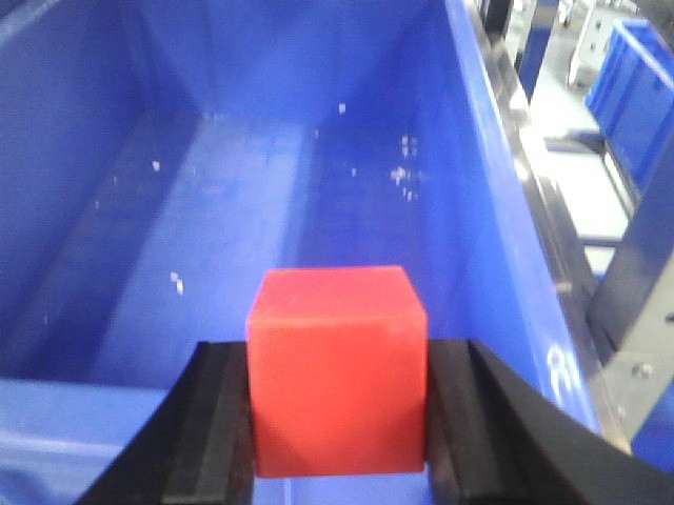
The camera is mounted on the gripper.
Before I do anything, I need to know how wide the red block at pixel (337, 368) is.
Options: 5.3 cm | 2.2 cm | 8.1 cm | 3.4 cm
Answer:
3.4 cm
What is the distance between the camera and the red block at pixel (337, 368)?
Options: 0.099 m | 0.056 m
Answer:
0.099 m
